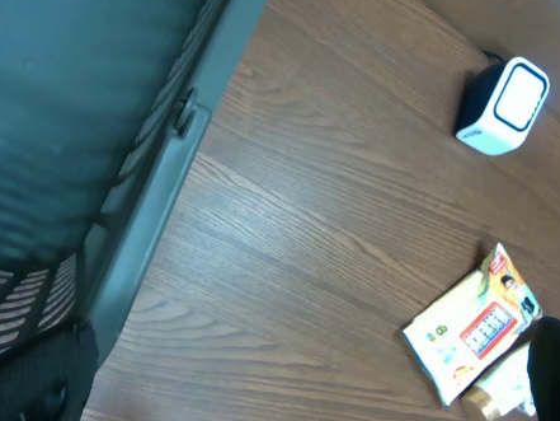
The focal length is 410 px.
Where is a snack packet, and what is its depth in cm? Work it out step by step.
Pixel: (462, 332)
Opposite edges: (423, 368), (522, 281)
Size in the image = √((522 − 423)² + (368 − 281)²) = 132 px
Physical size ≈ 18.8 cm
Depth = focal length × physical size / size in the image = 410 × 18.8 / 132 = 58.4 cm
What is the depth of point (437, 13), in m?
0.639
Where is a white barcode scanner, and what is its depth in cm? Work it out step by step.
Pixel: (508, 90)
Opposite edges: (477, 149), (523, 57)
Size in the image = √((523 − 477)² + (149 − 57)²) = 103 px
Physical size ≈ 14.1 cm
Depth = focal length × physical size / size in the image = 410 × 14.1 / 103 = 56.1 cm
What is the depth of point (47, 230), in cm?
37.6
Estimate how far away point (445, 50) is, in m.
0.639
